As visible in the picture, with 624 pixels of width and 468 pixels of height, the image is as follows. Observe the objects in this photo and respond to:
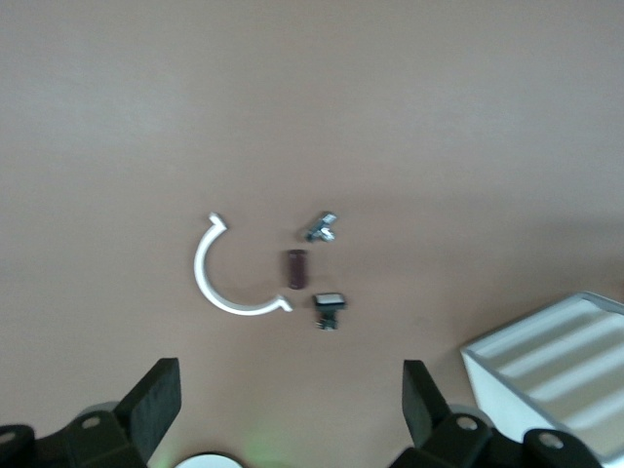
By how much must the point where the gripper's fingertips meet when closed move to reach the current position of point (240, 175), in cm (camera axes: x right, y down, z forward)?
(-10.5, -15.8, 42.1)

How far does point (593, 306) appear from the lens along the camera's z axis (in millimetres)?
720

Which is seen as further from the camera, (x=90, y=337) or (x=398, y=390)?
(x=398, y=390)

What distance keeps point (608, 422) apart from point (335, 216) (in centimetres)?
47.8

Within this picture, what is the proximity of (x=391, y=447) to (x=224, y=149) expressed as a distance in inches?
25.64

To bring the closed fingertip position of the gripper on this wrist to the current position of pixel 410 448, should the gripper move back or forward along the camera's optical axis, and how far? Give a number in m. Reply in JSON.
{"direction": "back", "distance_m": 0.078}

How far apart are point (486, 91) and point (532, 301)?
1.351 ft

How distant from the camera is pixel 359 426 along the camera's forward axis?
0.729 m

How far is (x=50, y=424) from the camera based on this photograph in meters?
0.619

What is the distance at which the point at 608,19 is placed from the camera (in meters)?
0.634

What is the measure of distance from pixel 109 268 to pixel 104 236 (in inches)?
2.01

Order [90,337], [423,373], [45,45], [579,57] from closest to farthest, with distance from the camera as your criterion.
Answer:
1. [423,373]
2. [45,45]
3. [90,337]
4. [579,57]

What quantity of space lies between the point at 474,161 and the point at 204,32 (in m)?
0.474

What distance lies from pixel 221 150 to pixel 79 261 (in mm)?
275

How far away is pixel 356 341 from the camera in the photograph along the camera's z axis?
686 mm

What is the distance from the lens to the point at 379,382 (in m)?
0.715

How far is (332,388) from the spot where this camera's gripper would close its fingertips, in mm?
579

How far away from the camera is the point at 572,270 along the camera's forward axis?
29.02 inches

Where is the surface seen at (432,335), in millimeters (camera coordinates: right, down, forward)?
(222, 185, 712)

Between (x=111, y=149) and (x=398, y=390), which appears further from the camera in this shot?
(x=398, y=390)

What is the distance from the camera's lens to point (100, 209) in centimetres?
55.9

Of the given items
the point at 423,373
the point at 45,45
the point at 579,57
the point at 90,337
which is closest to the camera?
the point at 423,373

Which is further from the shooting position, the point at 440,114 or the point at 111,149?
the point at 440,114

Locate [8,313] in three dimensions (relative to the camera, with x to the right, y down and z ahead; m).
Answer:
(-0.466, 0.114, 0.569)

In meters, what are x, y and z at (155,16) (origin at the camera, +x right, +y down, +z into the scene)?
(-0.220, -0.306, 0.516)

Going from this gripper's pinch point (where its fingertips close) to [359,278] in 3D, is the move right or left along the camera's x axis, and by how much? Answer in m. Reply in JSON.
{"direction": "right", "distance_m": 0.087}

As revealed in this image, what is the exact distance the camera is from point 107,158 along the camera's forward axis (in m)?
0.546
